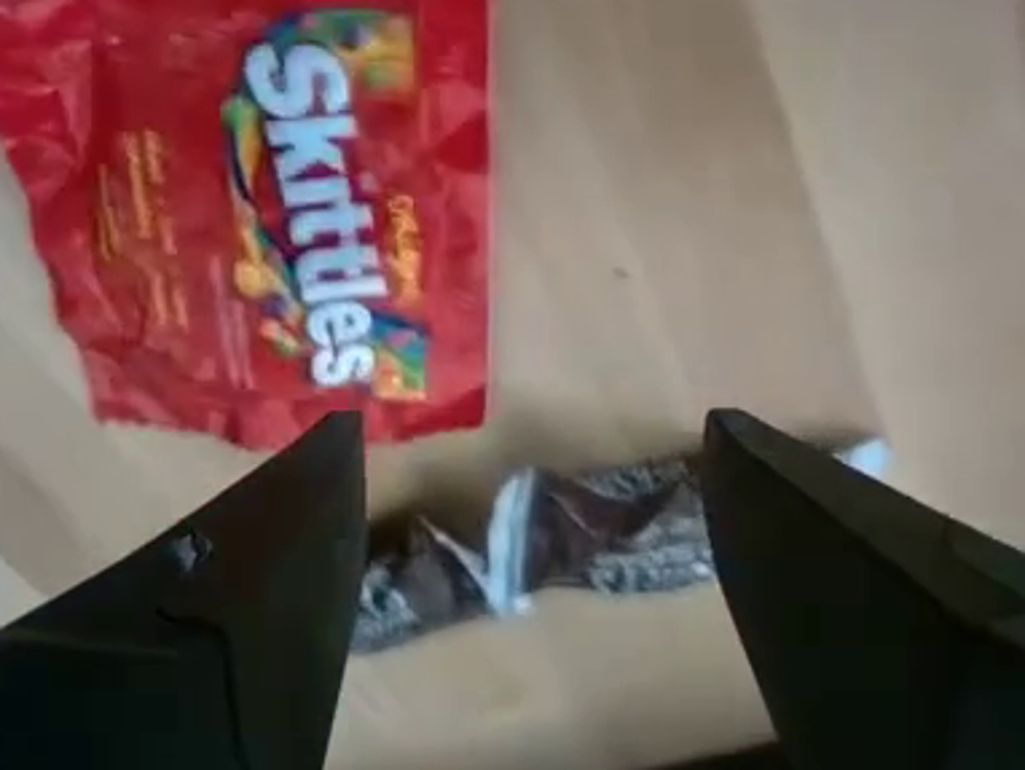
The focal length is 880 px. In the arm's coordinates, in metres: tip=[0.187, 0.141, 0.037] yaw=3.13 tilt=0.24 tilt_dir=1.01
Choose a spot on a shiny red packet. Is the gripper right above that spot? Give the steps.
Shiny red packet: at (250, 194)
Where the gripper would land: (572, 260)
Gap right in the image ≈ -0.049 m
Gap up in the image ≈ 0.017 m
Image right, in the arm's axes = (cos(yaw), sin(yaw)) = (cos(3.13), sin(3.13)) = (-1.000, 0.012)
Image up, in the arm's axes = (-sin(yaw), cos(yaw)) = (-0.012, -1.000)
Move = gap right · image right + gap up · image up = -0.049 · (-1.000, 0.012) + 0.017 · (-0.012, -1.000) = (0.049, -0.018) m
Goal = tip + move = (0.187, 0.141) + (0.049, -0.018) = (0.236, 0.123) m
Length of the move = √(0.049² + (-0.018)²) = 0.052 m
Lined up (within 0.02 m)? 0.052 ≥ 0.02, so no
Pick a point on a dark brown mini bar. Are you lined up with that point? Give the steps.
Dark brown mini bar: at (556, 532)
Where the gripper would land: (572, 260)
Gap right in the image ≈ 0.002 m
Gap up in the image ≈ -0.047 m
Image right, in the arm's axes = (cos(yaw), sin(yaw)) = (cos(3.13), sin(3.13)) = (-1.000, 0.012)
Image up, in the arm's axes = (-sin(yaw), cos(yaw)) = (-0.012, -1.000)
Move = gap right · image right + gap up · image up = 0.002 · (-1.000, 0.012) + (-0.047) · (-0.012, -1.000) = (-0.001, 0.047) m
Goal = tip + move = (0.187, 0.141) + (-0.001, 0.047) = (0.186, 0.188) m
Length of the move = √((-0.001)² + 0.047²) = 0.047 m
Lined up (within 0.02 m)? 0.047 ≥ 0.02, so no
